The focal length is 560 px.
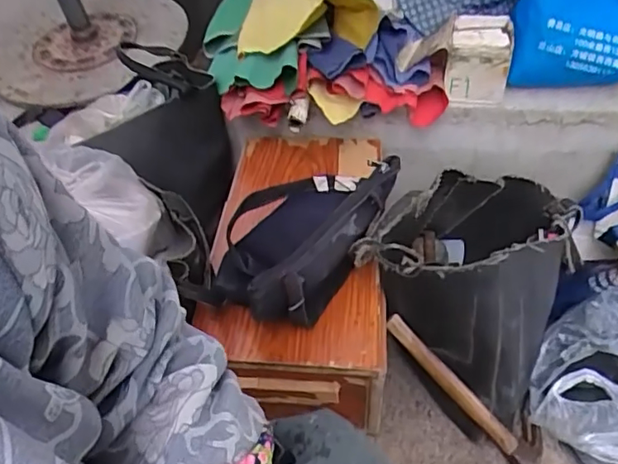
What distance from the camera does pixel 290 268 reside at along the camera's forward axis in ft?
2.228

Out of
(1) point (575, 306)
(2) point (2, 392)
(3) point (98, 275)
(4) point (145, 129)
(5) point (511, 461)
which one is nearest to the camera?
(2) point (2, 392)

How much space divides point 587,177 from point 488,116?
0.718ft

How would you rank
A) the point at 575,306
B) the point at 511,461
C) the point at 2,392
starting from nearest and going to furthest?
1. the point at 2,392
2. the point at 511,461
3. the point at 575,306

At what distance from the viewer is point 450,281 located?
69.3 centimetres

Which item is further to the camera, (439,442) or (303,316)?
(439,442)

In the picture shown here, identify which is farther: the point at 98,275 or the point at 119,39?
the point at 119,39

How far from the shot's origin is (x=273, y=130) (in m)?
1.072

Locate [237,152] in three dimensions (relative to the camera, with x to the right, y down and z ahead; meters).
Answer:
(-0.140, -0.154, 1.076)

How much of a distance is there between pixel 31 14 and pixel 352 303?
107.1 centimetres

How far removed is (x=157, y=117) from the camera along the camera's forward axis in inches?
44.73

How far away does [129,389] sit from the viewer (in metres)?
0.320

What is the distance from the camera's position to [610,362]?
767mm

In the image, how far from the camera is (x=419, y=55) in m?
1.064

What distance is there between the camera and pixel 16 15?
4.291 feet

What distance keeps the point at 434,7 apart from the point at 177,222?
775 millimetres

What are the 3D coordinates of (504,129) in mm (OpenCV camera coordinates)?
(351, -184, 1014)

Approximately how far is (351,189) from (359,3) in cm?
56.4

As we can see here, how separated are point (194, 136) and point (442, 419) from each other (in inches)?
27.47

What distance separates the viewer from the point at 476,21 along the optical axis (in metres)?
1.044

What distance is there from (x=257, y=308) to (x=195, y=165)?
580mm

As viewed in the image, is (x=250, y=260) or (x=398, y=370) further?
(x=398, y=370)

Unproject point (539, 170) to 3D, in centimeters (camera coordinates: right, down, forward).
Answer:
(43.4, -11.5, 106.0)
